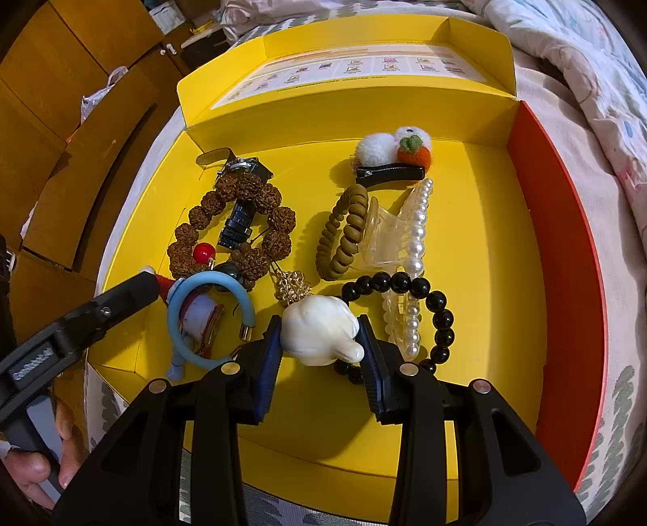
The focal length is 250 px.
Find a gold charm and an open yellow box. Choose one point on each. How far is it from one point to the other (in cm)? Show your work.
Gold charm: at (292, 287), depth ≈ 15.3 cm
Open yellow box: at (485, 242), depth ≈ 13.3 cm
Gap across the image ≈ 12.5 cm
Depth gap = 15.3 - 13.3 = 2.0 cm
Total distance = sqrt(gap across the image^2 + depth gap^2) = sqrt(12.5^2 + 2.0^2) = 12.7 cm
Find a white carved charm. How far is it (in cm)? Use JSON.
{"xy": [319, 333], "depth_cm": 9.7}
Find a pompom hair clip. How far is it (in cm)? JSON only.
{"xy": [387, 161], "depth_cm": 15.0}
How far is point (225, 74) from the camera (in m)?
0.247
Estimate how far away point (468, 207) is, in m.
0.147
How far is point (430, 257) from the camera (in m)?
0.140
